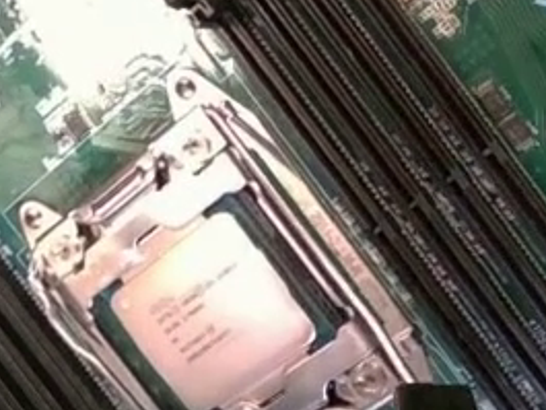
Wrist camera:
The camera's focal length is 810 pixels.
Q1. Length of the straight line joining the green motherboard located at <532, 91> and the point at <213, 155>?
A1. Just about 7.5cm.

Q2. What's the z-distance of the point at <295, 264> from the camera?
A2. It's 19.2cm away.

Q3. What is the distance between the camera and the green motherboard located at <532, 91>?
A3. Somewhere near 17.1cm.

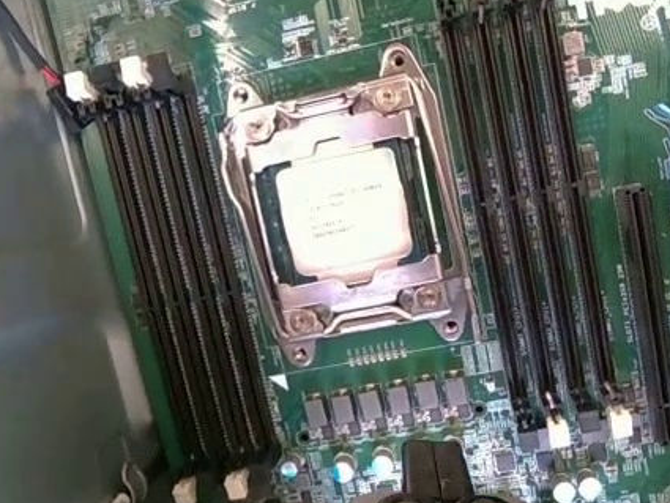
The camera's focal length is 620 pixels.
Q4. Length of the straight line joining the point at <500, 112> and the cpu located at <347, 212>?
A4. Just about 6.1cm.

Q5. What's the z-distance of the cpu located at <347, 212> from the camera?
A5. It's 21.4cm away.

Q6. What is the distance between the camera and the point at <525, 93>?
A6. Somewhere near 20.2cm.

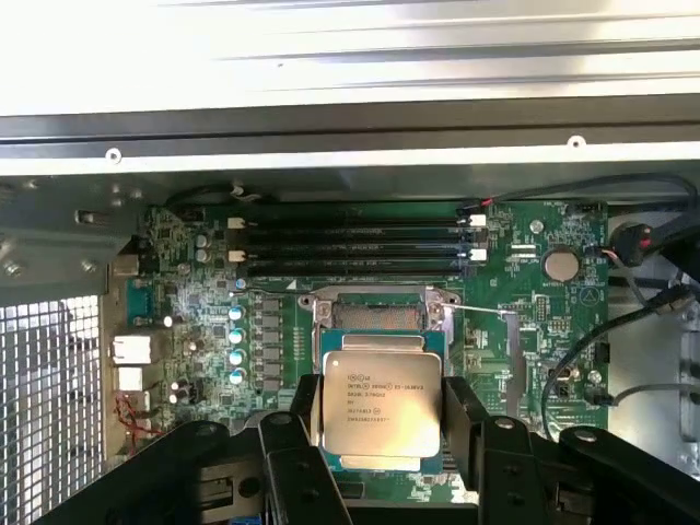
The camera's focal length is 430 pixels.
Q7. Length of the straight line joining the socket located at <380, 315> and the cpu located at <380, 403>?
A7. Just about 13.3cm.

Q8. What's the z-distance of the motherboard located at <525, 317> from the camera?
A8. It's 27.1cm away.

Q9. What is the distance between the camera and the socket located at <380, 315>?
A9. Somewhere near 27.2cm.

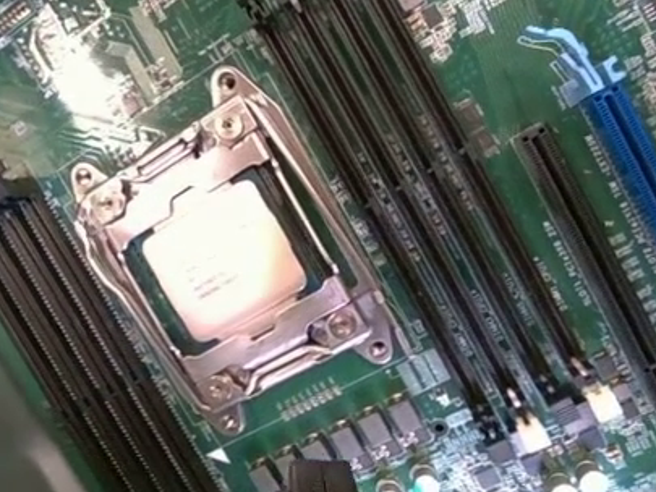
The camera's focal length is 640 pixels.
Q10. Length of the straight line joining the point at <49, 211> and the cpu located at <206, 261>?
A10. Just about 5.8cm.

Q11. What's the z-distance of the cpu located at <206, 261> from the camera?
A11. It's 19.6cm away.

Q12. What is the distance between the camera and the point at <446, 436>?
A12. Somewhere near 20.2cm.

